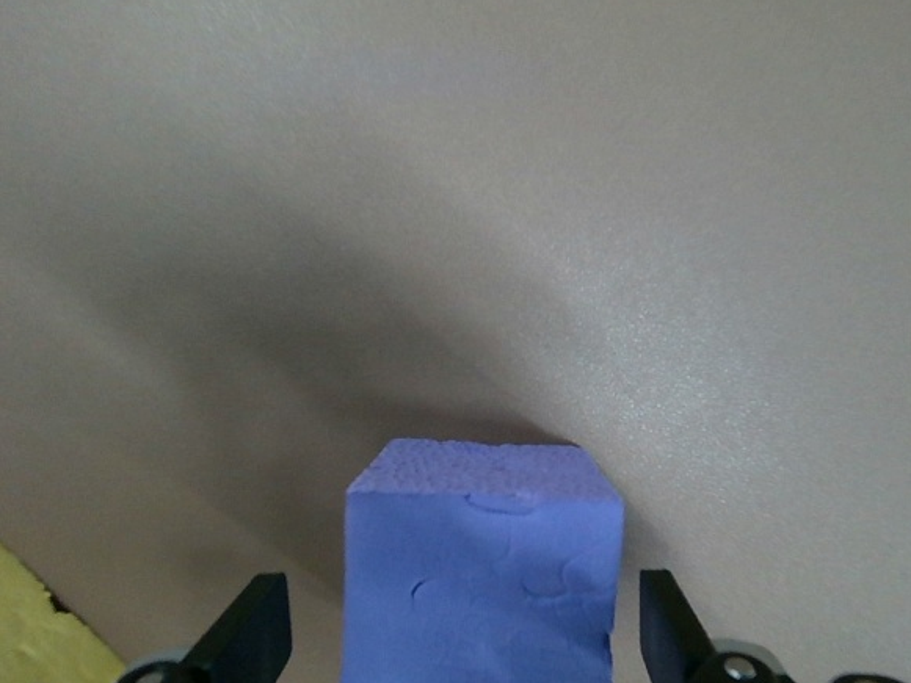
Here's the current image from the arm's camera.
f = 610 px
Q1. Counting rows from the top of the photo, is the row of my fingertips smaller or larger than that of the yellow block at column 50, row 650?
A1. smaller

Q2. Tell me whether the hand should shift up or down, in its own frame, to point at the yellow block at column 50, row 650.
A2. down

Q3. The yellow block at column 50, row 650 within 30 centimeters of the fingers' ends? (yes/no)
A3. yes

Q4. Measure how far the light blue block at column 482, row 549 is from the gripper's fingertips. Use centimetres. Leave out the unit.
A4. 5.1

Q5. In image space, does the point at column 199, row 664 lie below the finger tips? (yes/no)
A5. yes

